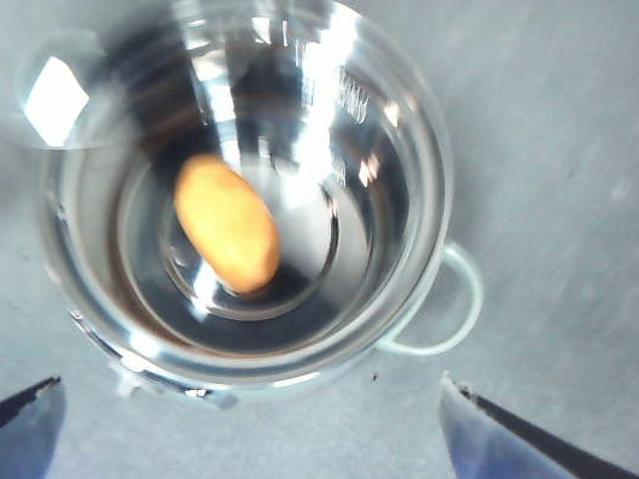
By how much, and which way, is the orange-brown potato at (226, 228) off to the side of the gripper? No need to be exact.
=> For the orange-brown potato at (226, 228): 2 cm to the left.
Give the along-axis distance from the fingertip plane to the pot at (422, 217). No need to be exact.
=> 20 cm more.
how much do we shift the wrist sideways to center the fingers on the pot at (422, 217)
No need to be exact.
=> Approximately 9 cm to the right.
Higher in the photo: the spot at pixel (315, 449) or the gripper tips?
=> The gripper tips are higher in the photo.
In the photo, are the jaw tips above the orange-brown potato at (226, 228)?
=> No.
